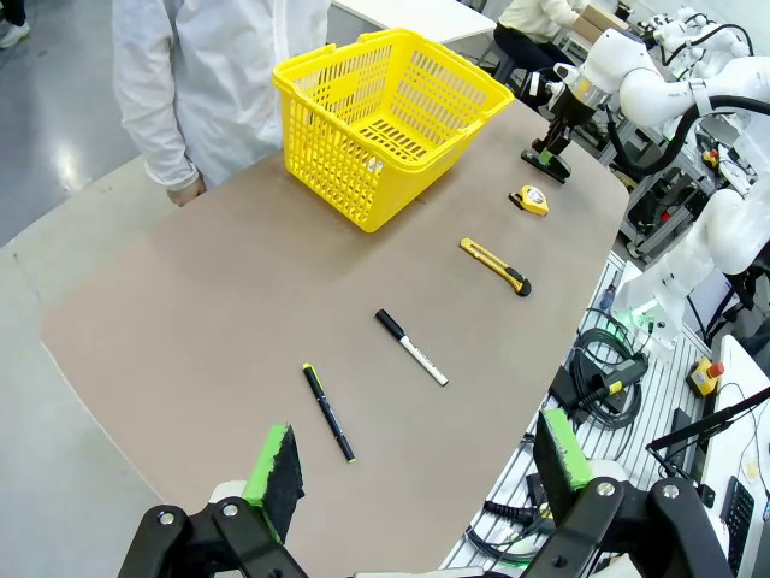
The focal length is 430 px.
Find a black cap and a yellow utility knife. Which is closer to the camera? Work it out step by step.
Black cap: at (389, 323), depth ≈ 60.1 cm
Yellow utility knife: at (496, 266), depth ≈ 72.0 cm
Compare the depths: 60.1 < 72.0
Closer: black cap
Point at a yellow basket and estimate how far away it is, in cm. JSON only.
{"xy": [386, 108], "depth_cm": 82.8}
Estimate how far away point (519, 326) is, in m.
0.685
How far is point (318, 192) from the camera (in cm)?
66.6
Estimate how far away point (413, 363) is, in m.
0.596
